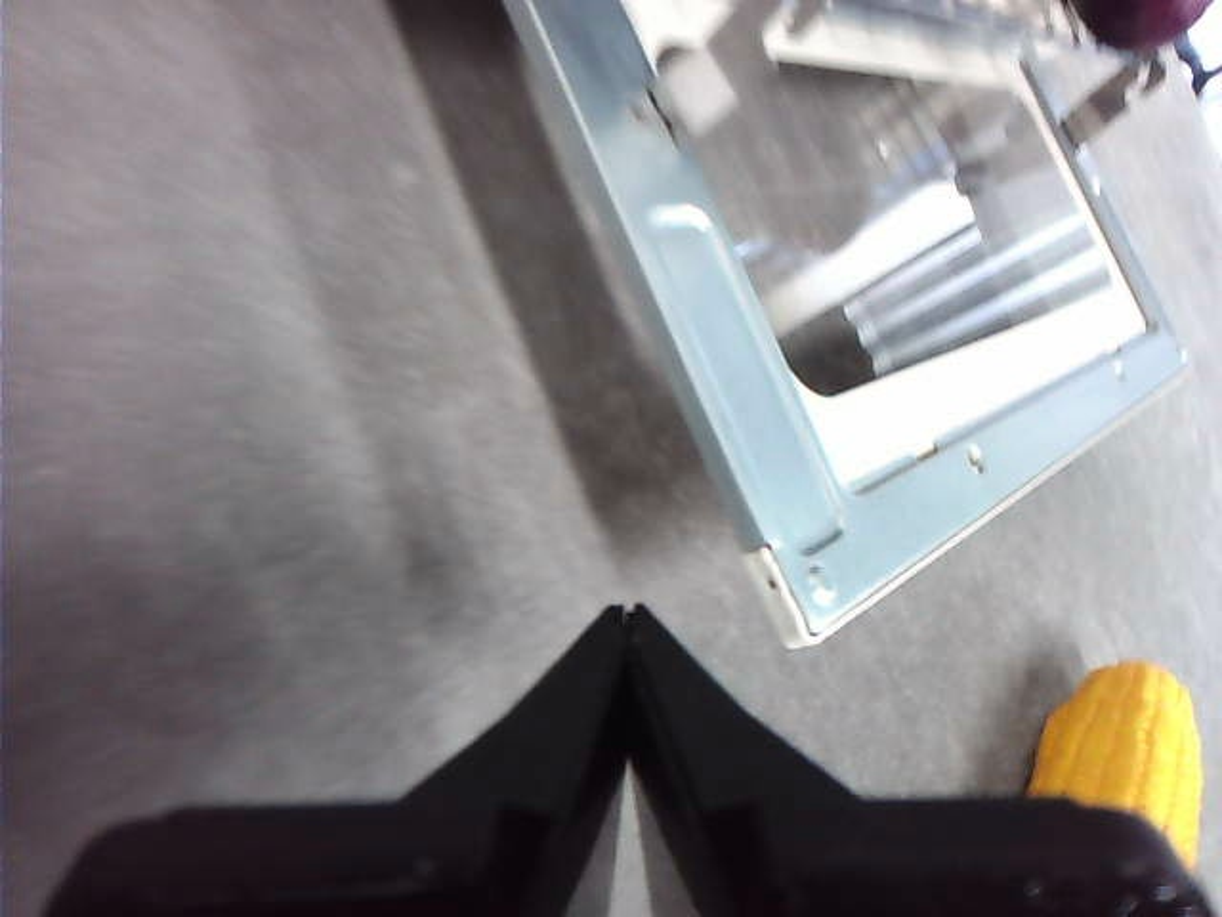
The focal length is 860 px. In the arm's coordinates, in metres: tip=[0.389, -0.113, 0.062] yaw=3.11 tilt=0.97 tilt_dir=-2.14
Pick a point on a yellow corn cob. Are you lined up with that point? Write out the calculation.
Yellow corn cob: at (1121, 744)
Going straight down, the gripper lands at: (464, 714)
Gap right in the image ≈ 0.200 m
Gap up in the image ≈ 0.005 m (measured parallel to the ground, though from here the point appears below the landing spot)
Image right, in the arm's axes = (cos(yaw), sin(yaw)) = (cos(3.11), sin(3.11)) = (-1.000, 0.032)
Image up, in the arm's axes = (-sin(yaw), cos(yaw)) = (-0.032, -1.000)
Move = gap right × image right + gap up × image up = 0.200 × (-1.000, 0.032) + 0.005 × (-0.032, -1.000) = (-0.200, 0.001) m
Goal = tip + move = (0.389, -0.113) + (-0.200, 0.001) = (0.189, -0.112) m
Distance to move = √((-0.200)² + 0.001²) = 0.200 m
Lined up (within 0.02 m)? 0.200 ≥ 0.02, so no
